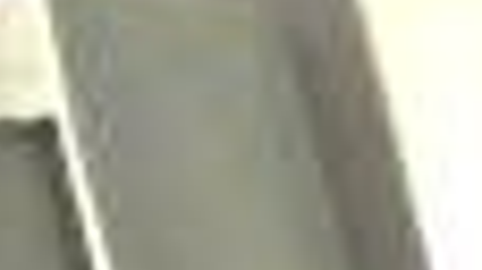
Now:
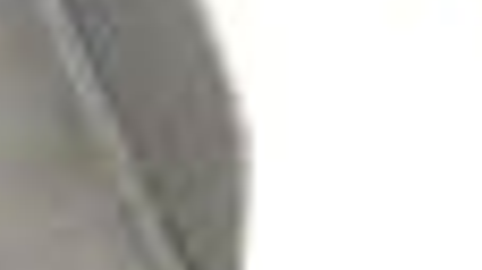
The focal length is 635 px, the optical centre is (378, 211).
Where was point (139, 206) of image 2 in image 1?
out of view
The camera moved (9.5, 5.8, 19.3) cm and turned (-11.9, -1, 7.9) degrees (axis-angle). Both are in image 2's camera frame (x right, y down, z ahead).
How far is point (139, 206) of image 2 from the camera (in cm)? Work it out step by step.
In image 1: out of view, so can't triangulate
Depth ≈ 17.4 cm
